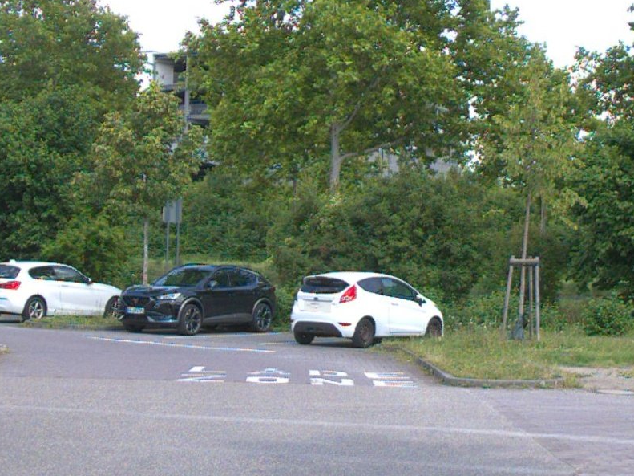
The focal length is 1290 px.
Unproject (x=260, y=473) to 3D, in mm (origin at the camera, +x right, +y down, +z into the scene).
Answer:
(-394, 1574, 9036)

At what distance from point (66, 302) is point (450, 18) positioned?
824 inches

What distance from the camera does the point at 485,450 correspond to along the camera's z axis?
10.4 metres

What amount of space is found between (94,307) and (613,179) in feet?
43.1

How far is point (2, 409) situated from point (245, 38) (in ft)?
120

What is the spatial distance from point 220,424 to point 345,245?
24624 millimetres

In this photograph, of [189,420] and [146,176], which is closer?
[189,420]

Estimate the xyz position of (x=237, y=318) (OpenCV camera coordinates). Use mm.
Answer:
(-1837, 1770, 29868)

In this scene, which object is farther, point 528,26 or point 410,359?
point 528,26

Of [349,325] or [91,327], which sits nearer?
[349,325]

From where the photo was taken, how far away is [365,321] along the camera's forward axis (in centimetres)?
2573

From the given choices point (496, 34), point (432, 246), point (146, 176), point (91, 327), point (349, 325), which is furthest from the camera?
point (496, 34)

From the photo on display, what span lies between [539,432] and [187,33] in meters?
36.5

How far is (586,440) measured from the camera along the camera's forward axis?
11044 mm

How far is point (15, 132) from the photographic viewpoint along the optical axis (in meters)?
42.6

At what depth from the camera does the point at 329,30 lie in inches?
1691

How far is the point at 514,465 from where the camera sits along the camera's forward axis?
9533 mm

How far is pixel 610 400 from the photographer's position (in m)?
14.7

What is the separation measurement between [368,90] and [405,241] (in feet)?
43.4

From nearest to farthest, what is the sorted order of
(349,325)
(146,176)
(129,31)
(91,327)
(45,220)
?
(349,325) → (91,327) → (146,176) → (45,220) → (129,31)

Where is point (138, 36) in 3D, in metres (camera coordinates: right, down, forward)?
(-7.48, -8.02, 54.24)

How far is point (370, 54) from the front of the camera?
42154 mm

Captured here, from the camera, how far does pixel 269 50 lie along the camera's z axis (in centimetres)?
4603
